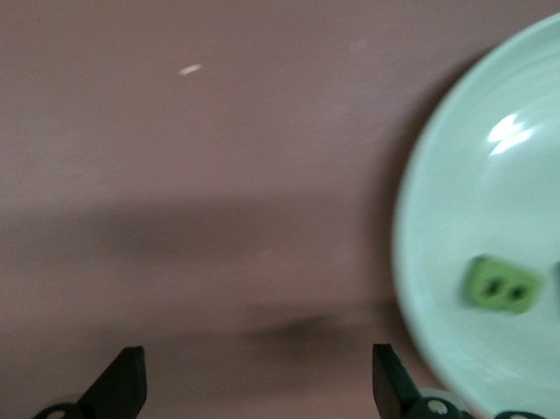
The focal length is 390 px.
Viewed through the wrist-mounted camera, the pale green plate at [442, 220] is displaced vertically from the gripper's boresight by 0.053 m up.
The pale green plate at [442, 220] is positioned to the gripper's right.
Looking down the gripper's axis, the fingertips are behind the pale green plate at [442, 220] by 0.025 m.
